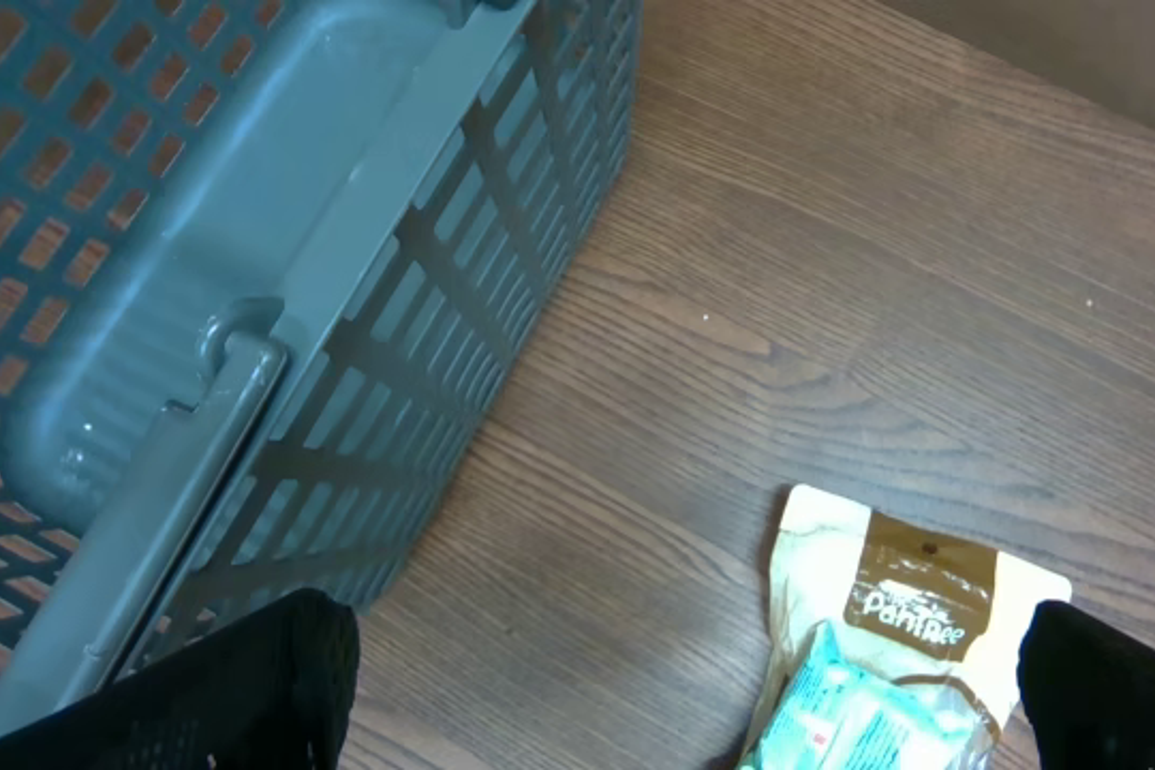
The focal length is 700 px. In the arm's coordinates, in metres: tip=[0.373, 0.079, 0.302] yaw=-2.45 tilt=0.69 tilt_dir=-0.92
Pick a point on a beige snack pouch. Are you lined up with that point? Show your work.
Beige snack pouch: at (922, 597)
Spot straight below the gripper: (660, 569)
Error right in the picture ~ 0.135 m
Error up in the picture ~ -0.013 m
Picture right, in the arm's axes = (cos(yaw), sin(yaw)) = (cos(-2.45), sin(-2.45)) = (-0.770, -0.638)
Picture up, in the arm's axes = (-sin(yaw), cos(yaw)) = (0.638, -0.770)
Move = error right * picture right + error up * picture up = 0.135 * (-0.770, -0.638) + (-0.013) * (0.638, -0.770) = (-0.112, -0.076) m
Goal = tip + move = (0.373, 0.079) + (-0.112, -0.076) = (0.261, 0.003) m
Distance to move = sqrt((-0.112)**2 + (-0.076)**2) = 0.135 m
Lined up (within 0.02 m)? 0.135 >= 0.02, so no
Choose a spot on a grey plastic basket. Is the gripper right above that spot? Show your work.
Grey plastic basket: at (304, 178)
Spot straight below the gripper: (660, 569)
Error right in the picture ~ -0.223 m
Error up in the picture ~ 0.233 m
Picture right, in the arm's axes = (cos(yaw), sin(yaw)) = (cos(-2.45), sin(-2.45)) = (-0.770, -0.638)
Picture up, in the arm's axes = (-sin(yaw), cos(yaw)) = (0.638, -0.770)
Move = error right * picture right + error up * picture up = -0.223 * (-0.770, -0.638) + 0.233 * (0.638, -0.770) = (0.320, -0.037) m
Goal = tip + move = (0.373, 0.079) + (0.320, -0.037) = (0.693, 0.042) m
Distance to move = sqrt(0.320**2 + (-0.037)**2) = 0.322 m
Lined up (within 0.02 m)? 0.322 >= 0.02, so no
